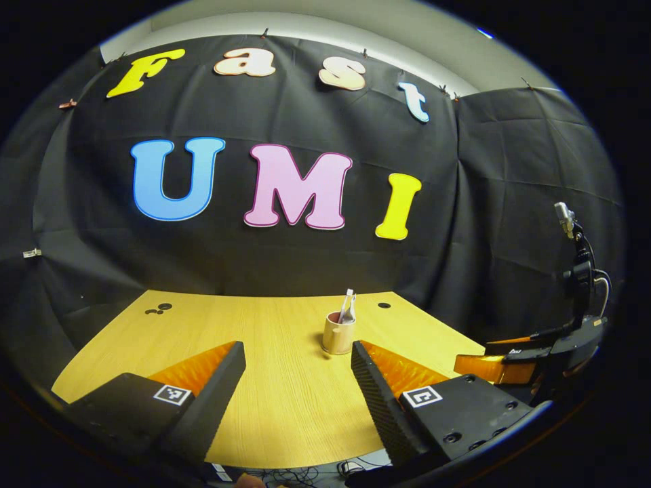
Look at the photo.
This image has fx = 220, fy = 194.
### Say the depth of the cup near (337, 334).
Somewhere near 19.1 in.

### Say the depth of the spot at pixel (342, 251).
Somewhere near 32.2 in.

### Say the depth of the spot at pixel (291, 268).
Somewhere near 30.6 in.

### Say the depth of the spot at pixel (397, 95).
Somewhere near 26.9 in.

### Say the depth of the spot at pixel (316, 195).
Somewhere near 28.5 in.

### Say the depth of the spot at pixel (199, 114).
Somewhere near 20.0 in.

